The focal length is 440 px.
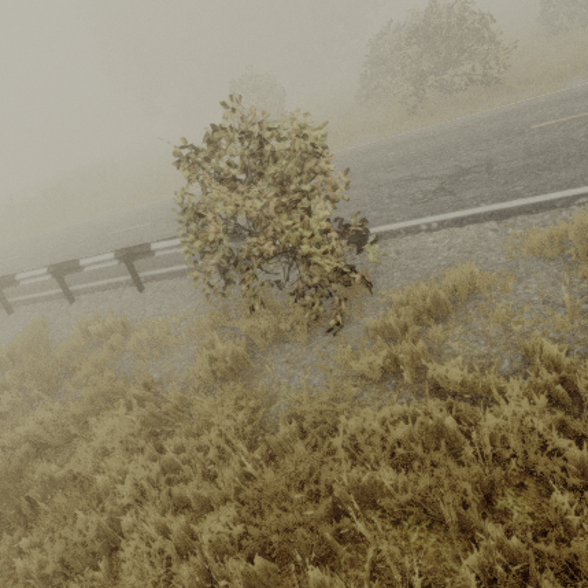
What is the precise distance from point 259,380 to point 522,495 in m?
2.70

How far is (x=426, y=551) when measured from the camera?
328cm

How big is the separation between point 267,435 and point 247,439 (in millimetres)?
329

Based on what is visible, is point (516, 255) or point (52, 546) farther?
point (516, 255)

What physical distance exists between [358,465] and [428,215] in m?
4.88

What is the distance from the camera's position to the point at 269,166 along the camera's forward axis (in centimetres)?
528

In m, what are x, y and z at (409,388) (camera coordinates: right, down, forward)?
(1.09, 0.89, 4.46)

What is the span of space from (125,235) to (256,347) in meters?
8.51

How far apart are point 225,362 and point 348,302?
6.02 feet

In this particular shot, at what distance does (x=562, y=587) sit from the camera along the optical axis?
106 inches

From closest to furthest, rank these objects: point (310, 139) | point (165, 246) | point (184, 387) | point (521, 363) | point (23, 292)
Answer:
point (521, 363), point (310, 139), point (184, 387), point (165, 246), point (23, 292)

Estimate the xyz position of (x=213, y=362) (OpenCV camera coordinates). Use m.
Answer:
(-1.06, 0.86, 5.67)

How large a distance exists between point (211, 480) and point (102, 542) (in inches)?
41.1

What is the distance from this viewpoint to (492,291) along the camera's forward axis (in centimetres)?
530

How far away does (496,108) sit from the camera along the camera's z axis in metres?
12.3

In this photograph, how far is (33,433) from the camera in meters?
5.27

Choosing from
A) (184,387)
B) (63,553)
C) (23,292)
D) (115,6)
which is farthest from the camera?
(115,6)

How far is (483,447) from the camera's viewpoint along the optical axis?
3486 millimetres

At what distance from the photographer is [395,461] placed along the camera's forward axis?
380cm

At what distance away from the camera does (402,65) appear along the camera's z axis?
15.4 meters

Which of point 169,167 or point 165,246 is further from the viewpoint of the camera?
point 169,167

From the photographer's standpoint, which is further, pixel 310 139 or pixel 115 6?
pixel 115 6
